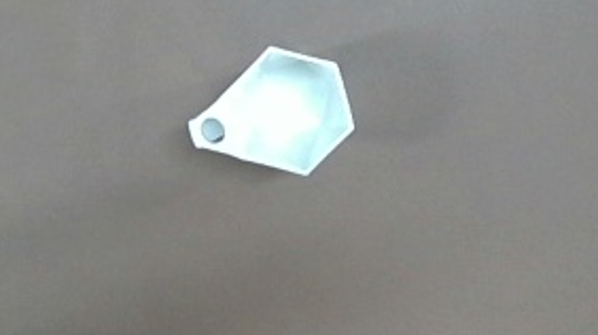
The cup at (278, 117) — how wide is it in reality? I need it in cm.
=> 9.6 cm.
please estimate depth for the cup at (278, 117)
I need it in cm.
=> 58.2 cm.
